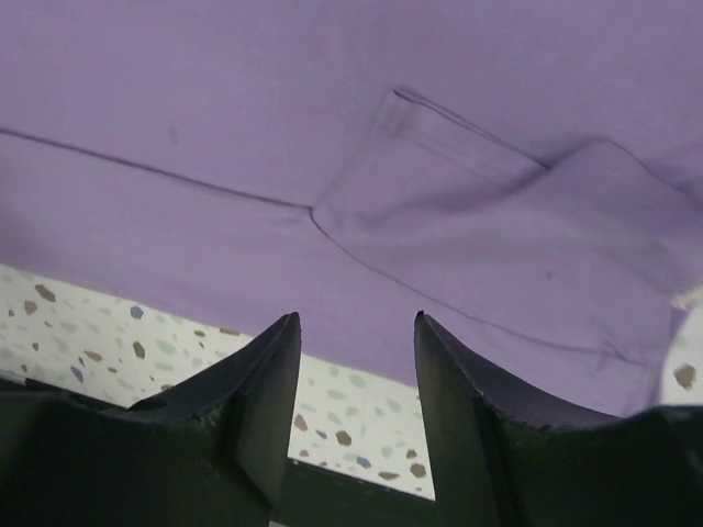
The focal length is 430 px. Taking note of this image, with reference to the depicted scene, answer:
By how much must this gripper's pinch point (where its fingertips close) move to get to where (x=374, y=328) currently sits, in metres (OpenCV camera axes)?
(0.011, 0.024, 0.161)

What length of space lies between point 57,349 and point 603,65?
0.503 metres

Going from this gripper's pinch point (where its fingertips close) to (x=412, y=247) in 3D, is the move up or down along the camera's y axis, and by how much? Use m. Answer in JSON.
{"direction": "up", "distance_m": 0.032}

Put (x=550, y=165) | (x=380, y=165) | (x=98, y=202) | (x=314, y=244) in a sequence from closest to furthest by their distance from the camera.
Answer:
(x=550, y=165), (x=380, y=165), (x=314, y=244), (x=98, y=202)

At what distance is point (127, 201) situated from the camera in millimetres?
309

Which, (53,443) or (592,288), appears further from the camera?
(592,288)

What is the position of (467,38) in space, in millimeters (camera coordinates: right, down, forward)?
(52, -113, 209)

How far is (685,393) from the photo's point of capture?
0.274 meters

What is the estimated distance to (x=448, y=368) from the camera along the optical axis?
3.73 inches

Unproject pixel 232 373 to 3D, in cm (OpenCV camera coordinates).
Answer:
(-2.7, 2.2, 9.2)

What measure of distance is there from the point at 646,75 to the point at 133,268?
35.6 centimetres

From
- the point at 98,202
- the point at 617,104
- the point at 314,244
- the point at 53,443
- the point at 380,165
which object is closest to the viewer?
the point at 53,443

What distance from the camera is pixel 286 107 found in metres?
0.247

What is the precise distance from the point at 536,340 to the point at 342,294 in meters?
0.133

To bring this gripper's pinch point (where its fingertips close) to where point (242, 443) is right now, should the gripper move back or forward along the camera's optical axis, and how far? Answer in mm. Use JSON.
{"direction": "back", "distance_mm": 74}

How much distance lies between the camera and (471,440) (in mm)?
72

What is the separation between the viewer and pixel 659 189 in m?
0.220

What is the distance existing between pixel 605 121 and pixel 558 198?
0.043m

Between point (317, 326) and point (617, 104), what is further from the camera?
point (317, 326)

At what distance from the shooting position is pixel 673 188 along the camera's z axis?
0.717 ft

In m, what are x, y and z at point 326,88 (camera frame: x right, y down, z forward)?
(-0.018, -0.100, 0.236)

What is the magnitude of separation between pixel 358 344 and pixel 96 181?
0.734ft

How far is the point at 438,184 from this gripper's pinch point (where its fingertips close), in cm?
12.7

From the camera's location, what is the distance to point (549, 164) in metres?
0.227

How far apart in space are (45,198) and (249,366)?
12.85 inches

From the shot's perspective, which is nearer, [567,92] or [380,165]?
[567,92]

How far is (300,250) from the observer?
0.292 meters
